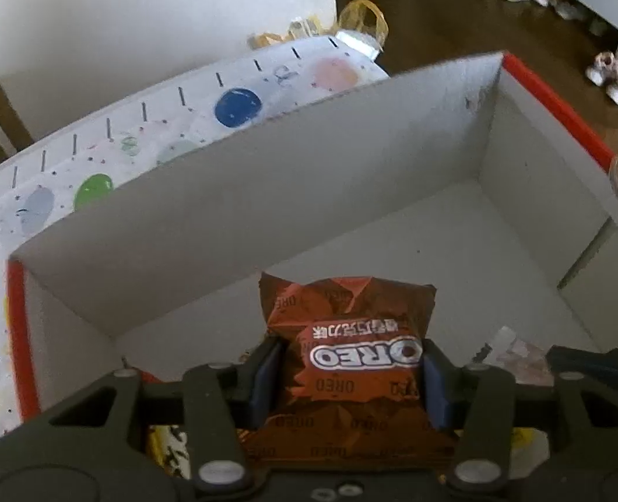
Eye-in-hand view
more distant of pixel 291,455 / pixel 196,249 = pixel 196,249
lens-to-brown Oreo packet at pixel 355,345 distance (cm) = 14
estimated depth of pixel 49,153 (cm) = 36
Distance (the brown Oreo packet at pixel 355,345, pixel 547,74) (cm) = 170
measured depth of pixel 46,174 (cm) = 35
